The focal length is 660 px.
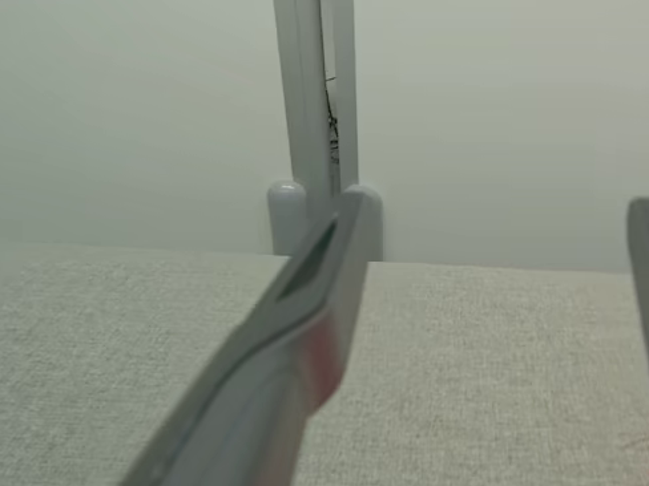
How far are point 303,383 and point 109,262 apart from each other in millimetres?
332

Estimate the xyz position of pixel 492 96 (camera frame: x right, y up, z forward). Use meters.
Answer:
(0.145, 0.131, 0.556)

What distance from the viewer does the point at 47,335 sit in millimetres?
336

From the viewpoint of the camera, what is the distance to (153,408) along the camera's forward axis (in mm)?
288

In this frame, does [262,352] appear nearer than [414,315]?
Yes

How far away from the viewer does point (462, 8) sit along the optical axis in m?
0.517

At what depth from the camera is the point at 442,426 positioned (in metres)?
0.264

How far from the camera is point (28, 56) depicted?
640 millimetres

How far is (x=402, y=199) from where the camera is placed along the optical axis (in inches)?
25.53

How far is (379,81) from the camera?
57.7cm

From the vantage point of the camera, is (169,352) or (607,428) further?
(169,352)

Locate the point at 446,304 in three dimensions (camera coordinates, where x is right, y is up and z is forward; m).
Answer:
(0.061, -0.032, 0.335)

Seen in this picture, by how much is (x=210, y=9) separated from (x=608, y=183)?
1.265ft

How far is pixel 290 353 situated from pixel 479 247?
1.965ft

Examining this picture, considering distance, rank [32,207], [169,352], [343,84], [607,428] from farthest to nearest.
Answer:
[32,207] > [343,84] > [169,352] > [607,428]

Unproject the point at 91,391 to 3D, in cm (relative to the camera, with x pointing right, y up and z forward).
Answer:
(-9.0, -5.8, 30.0)

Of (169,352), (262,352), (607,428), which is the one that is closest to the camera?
(262,352)

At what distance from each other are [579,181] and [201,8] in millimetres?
367

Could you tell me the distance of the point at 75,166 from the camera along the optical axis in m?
0.702

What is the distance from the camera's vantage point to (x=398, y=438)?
10.33 inches

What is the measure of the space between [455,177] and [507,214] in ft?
0.216

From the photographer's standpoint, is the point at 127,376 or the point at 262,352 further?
the point at 127,376
